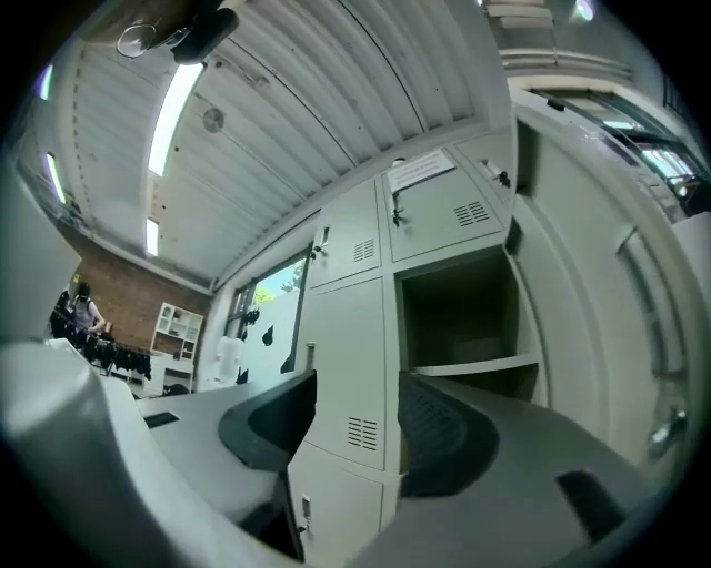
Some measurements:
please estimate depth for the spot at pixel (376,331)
36.0 cm

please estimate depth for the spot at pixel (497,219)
29.0 cm

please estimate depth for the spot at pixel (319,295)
51.3 cm

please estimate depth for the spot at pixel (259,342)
212.6 cm

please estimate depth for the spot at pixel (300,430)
7.2 cm

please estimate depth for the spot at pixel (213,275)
359.7 cm

